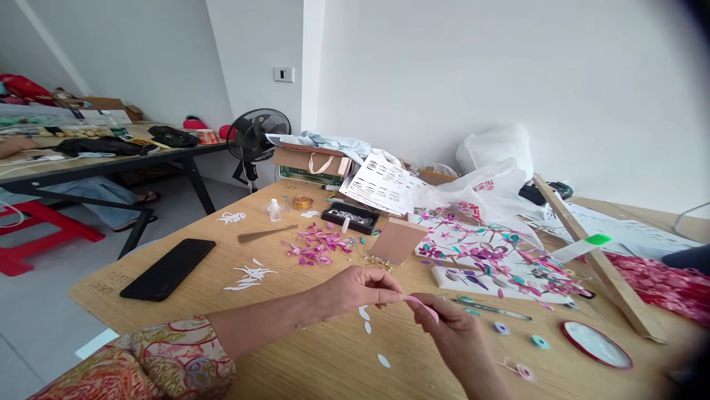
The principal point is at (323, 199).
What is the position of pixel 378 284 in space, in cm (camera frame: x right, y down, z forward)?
(7.7, 15.9, 24.5)

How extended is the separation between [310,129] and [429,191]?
3.025 feet

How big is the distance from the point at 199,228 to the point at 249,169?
84.2 centimetres

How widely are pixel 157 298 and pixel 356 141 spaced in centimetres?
75.9

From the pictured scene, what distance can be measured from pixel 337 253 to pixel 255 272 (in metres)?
0.187

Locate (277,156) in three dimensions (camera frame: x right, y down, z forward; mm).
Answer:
(-188, -229, 697)

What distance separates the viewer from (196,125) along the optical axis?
1.443m

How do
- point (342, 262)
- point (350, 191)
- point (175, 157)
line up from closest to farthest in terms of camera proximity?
point (342, 262)
point (350, 191)
point (175, 157)

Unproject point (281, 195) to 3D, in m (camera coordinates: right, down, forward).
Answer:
(-0.163, -0.017, 0.658)

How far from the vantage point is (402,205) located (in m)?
0.598

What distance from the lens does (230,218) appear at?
51.7 cm

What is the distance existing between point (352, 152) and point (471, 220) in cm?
50.8

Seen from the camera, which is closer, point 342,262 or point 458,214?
point 342,262

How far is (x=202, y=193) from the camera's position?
128.8 cm

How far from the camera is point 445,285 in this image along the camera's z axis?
36.6cm

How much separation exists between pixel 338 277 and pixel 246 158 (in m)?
1.133

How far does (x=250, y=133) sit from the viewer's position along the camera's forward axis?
2.995 ft

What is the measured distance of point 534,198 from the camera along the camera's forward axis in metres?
0.781

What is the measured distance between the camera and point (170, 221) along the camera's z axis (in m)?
1.447

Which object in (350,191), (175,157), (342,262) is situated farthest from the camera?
(175,157)

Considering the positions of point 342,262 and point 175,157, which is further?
point 175,157

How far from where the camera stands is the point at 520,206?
0.481 metres
